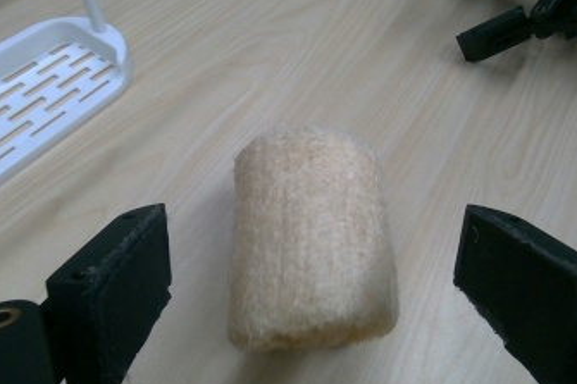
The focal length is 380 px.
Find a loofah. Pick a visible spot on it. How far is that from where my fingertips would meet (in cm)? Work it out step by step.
Where the fingertips would meet: pixel (312, 226), depth ≈ 11.4 cm
Loofah: pixel (312, 266), depth ≈ 11.4 cm
Ahead = object depth - fingertip depth = 11.4 - 11.4 = 0.0 cm
Right of the fingertips ≈ 0.0 cm
Down from the fingertips ≈ 1.2 cm
Straight-line distance = √(ahead² + right² + down²) = √(0.0² + 0.0² + 1.2²) = 1.2 cm
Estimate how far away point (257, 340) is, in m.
0.112
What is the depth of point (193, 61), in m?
0.240
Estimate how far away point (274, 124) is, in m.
0.219
